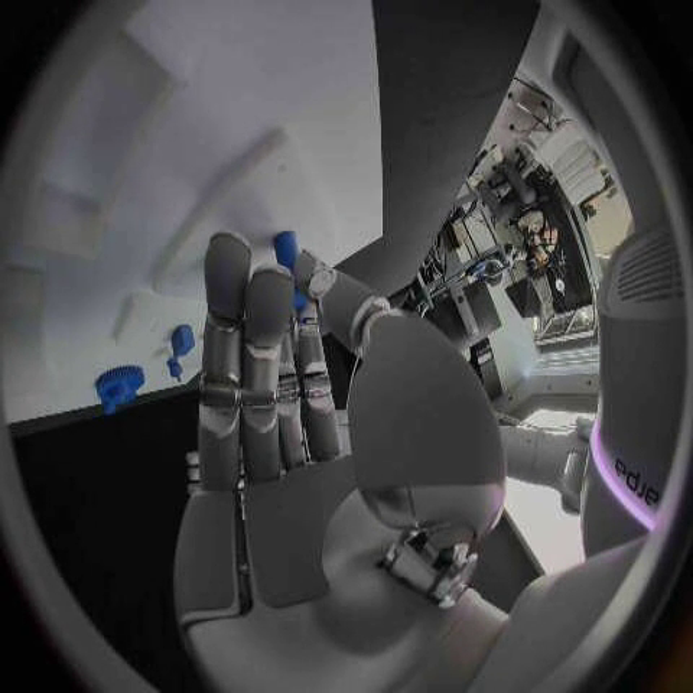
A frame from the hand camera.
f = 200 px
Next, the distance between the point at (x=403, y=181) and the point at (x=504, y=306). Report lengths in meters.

3.647

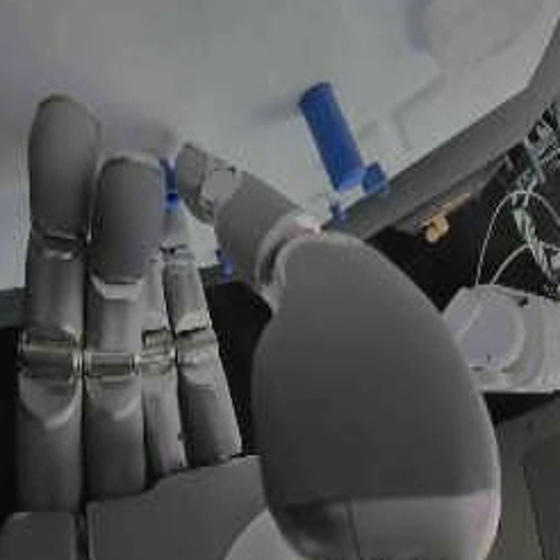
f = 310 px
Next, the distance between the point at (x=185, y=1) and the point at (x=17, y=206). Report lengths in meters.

0.099

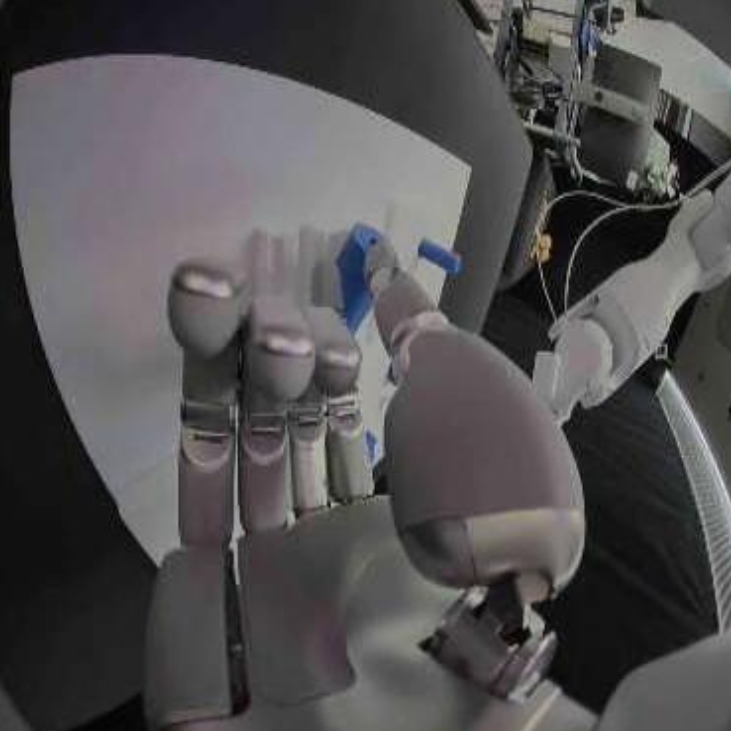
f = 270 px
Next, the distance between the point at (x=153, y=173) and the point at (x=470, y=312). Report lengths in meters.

0.559

